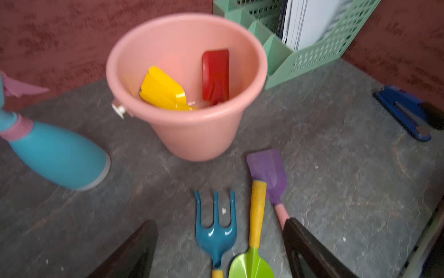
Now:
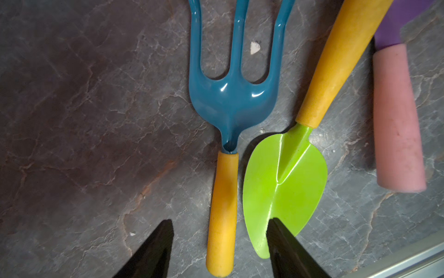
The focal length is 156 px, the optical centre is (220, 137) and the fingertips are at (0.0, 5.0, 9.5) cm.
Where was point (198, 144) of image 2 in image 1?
[201, 267]
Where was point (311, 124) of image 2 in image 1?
[255, 246]
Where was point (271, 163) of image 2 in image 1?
[242, 272]
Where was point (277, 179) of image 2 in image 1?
out of view
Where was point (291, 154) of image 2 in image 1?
[251, 265]
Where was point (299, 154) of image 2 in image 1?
[256, 265]
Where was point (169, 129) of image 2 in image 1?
[185, 259]
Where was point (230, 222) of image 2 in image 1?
out of view
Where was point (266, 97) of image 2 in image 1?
[232, 234]
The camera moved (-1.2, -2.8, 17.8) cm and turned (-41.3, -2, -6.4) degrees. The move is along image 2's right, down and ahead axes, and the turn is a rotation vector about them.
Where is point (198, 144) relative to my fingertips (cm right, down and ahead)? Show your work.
In image 1: (201, 267)
Lens distortion: small, but non-square pixels can throw off triangulation
Depth by eye ≈ 13.8 cm
Right of the camera = (x − centre x) × depth ÷ focal length = (198 − 220) × 13.8 ÷ 156 = -1.9 cm
Down from the camera = (y − centre y) × depth ÷ focal length = (144 − 137) × 13.8 ÷ 156 = 0.6 cm
Offset = (right, down, depth) − fingertips = (-1.9, 0.6, 13.8) − (0.0, 5.0, 9.5) = (-1.9, -4.4, 4.3) cm
Between the fingers? no
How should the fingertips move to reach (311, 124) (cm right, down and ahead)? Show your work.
In image 1: (255, 246)
Lens distortion: small
Corrected for the turn = (255, 246) rotated by (41.3, 2, 6.4) degrees = (250, 123)
Parallax in x = 250 − 311 = -61 px
Pixels from centre = 250 − 220 = 30 px
Depth = (focal length × move right − pixels from centre × move ahead) ÷ parallax = (156 × (-1.2) − 30 × 17.8) ÷ (-61) = (-187.2 − 534) ÷ (-61) = -721.2 ÷ (-61) = 11.8 cm
Right of the camera = (x − centre x) × depth ÷ focal length = (311 − 220) × 11.8 ÷ 156 = 6.9 cm
Down from the camera = (y − centre y) × depth ÷ focal length = (124 − 137) × 11.8 ÷ 156 = -1.0 cm
Offset = (right, down, depth) − fingertips = (6.9, -1.0, 11.8) − (0.0, 5.0, 9.5) = (6.9, -6.0, 2.3) cm
Between the fingers? no
